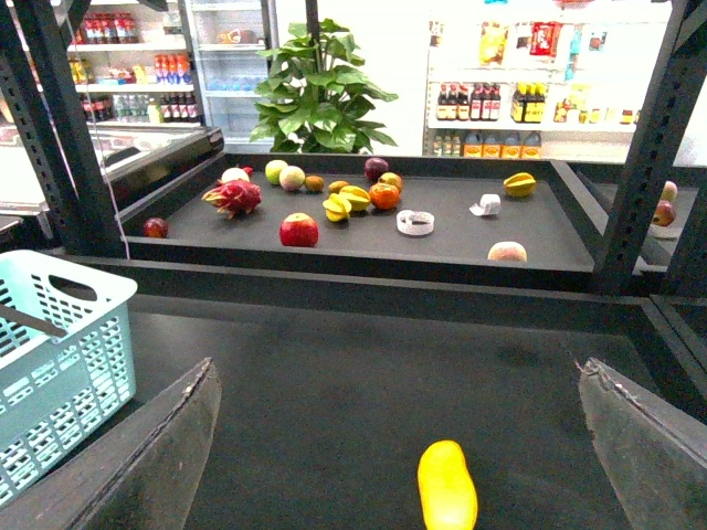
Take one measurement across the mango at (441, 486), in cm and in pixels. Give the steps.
Real span ≈ 6.2 cm
Opposite edges: (419, 490), (472, 482)
Span in pixels = √((472 - 419)² + (490 - 482)²) = 54 px
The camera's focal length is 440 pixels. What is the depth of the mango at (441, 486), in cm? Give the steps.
Distance from the camera = focal length × real span / span in pixels = 440 × 6.2 / 54 = 50.5 cm
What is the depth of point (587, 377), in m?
0.097
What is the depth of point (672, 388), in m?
0.645
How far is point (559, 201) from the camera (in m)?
1.319
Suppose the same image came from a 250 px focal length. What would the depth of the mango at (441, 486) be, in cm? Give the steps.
Distance from the camera = focal length × real span / span in pixels = 250 × 6.2 / 54 = 28.7 cm
